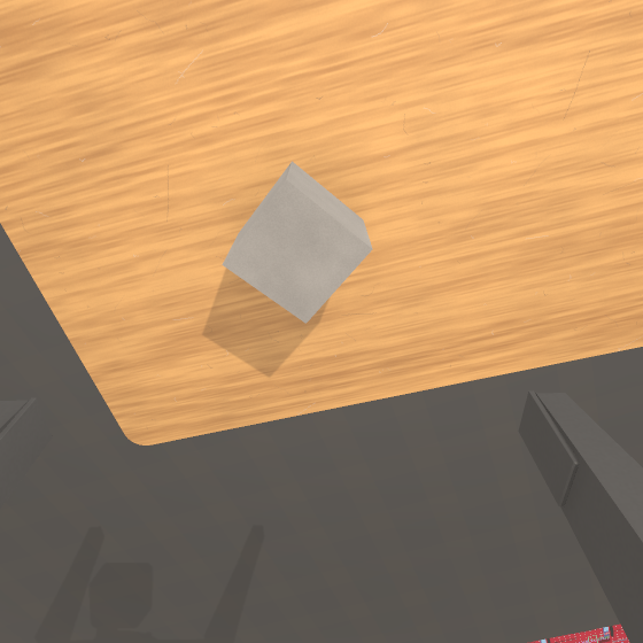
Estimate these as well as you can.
Estimate the camera's range to pixel (x=509, y=638).
Roughly 18.5 inches.

How much is the distance from the cube at (x=299, y=245) to pixel (x=433, y=343)?
Roughly 5.2 inches.

From the camera, how far is the cube at (x=299, y=245)?
Roughly 8.6 inches.

Estimate, in the real 3D scene, the distance from pixel (x=509, y=638) to pixel (x=488, y=506).
Roughly 8.0 inches.

From the camera's point of view, is pixel (x=488, y=506) or pixel (x=113, y=314) farther away?
Pixel (x=488, y=506).

If I'm looking through this camera, how far away is pixel (x=431, y=516)?
Roughly 15.1 inches.

How far is pixel (x=454, y=428) located from pixel (x=84, y=552)?
Roughly 13.3 inches.

Can you tell me whether pixel (x=84, y=552) or pixel (x=454, y=428) is closer to the camera?
Pixel (x=454, y=428).

